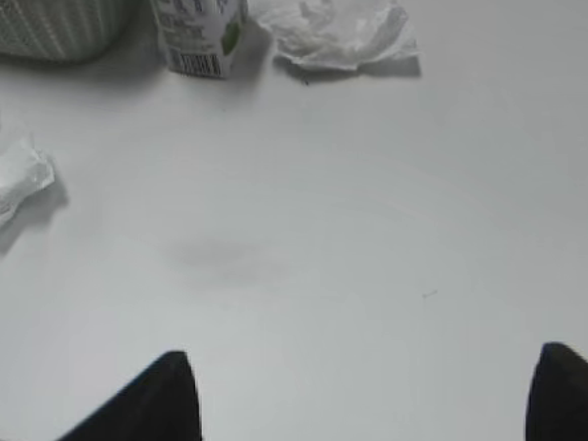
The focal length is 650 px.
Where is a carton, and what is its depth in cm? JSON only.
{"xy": [191, 24], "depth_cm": 39.2}
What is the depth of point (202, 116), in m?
0.414
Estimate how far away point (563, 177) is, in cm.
40.9
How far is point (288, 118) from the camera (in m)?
0.417
